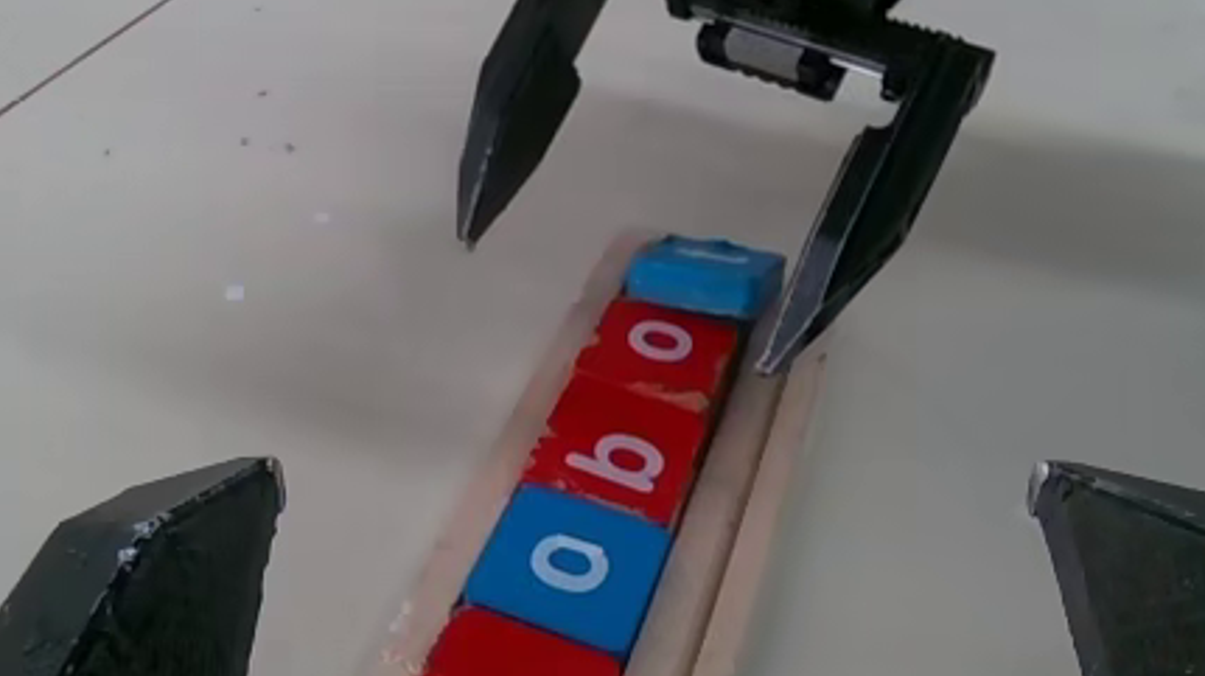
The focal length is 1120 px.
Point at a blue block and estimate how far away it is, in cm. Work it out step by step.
Pixel: (567, 568)
Opposite edges: (491, 535), (650, 596)
Size in pixels = √((650 − 491)² + (596 − 535)²) = 170 px
Real size ≈ 3.2 cm
Depth = focal length × real size / size in pixels = 1120 × 3.2 / 170 = 21.1 cm
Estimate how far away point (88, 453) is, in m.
0.227
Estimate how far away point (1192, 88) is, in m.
0.392
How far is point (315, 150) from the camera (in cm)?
30.8
